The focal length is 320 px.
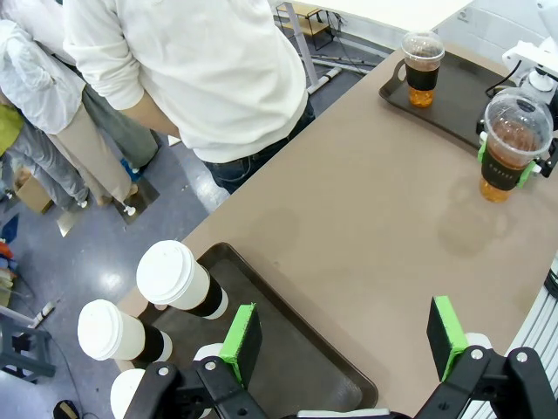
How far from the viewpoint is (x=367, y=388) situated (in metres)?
0.406

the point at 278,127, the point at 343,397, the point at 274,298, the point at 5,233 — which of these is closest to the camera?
the point at 343,397

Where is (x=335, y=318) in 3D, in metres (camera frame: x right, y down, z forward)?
(0.090, 0.166, 0.483)

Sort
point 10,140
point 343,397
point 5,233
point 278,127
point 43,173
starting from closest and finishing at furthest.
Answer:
point 343,397 → point 278,127 → point 10,140 → point 43,173 → point 5,233

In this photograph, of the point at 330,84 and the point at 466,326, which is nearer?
the point at 466,326

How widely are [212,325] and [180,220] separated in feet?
4.501

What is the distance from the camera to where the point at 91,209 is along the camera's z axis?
2.104m

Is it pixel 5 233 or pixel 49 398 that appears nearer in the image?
pixel 49 398

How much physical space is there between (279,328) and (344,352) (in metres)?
0.113

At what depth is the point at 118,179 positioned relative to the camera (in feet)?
6.007

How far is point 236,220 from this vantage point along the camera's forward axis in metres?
0.622

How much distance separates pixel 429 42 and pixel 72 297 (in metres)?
2.253

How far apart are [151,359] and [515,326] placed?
608 millimetres

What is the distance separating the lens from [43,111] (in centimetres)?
122.0

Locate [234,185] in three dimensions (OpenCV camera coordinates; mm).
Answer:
(-118, -77, 842)

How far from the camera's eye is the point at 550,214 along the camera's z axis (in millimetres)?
449

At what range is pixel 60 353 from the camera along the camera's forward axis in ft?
5.060

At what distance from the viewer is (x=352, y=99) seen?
0.709 metres

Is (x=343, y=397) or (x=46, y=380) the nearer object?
(x=343, y=397)

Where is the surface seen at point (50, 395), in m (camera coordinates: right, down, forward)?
(-1.471, 1.168, 1.399)

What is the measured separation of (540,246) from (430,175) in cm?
26.1

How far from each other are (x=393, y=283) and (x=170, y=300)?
343 millimetres

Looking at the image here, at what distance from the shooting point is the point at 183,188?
1928 mm
